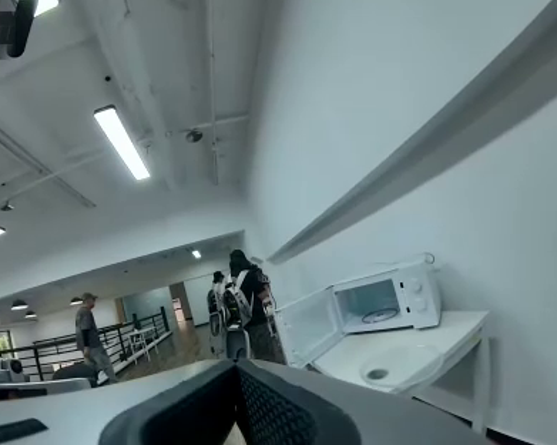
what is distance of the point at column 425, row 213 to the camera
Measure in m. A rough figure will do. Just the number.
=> 1.0
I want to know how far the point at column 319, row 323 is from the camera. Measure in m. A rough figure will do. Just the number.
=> 0.9
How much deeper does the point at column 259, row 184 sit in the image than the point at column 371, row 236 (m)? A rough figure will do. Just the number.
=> 1.6
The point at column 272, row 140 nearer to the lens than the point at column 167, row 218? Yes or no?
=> Yes.
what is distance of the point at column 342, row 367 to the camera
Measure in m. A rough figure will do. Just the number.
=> 0.7
